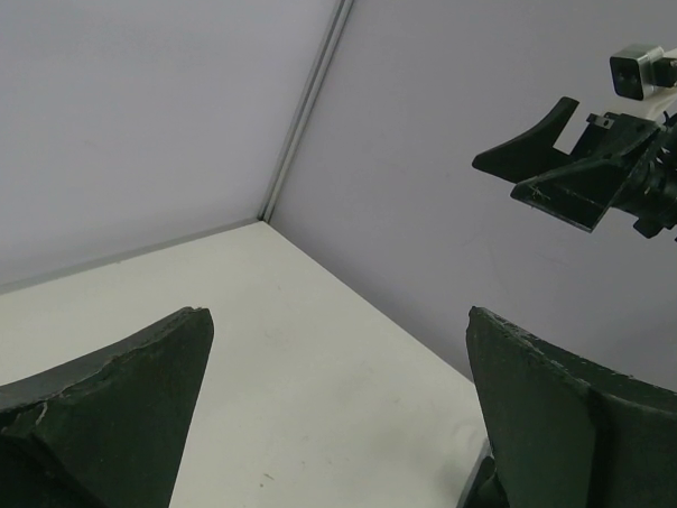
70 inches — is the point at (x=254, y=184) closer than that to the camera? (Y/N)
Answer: Y
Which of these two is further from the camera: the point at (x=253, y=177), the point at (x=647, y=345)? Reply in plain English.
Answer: The point at (x=253, y=177) is more distant.
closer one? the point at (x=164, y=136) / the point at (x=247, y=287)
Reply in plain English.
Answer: It's the point at (x=164, y=136).
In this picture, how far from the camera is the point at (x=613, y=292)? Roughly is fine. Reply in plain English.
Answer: About 31 inches from the camera.
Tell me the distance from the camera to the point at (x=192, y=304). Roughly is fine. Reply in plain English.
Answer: Maybe 31 inches.
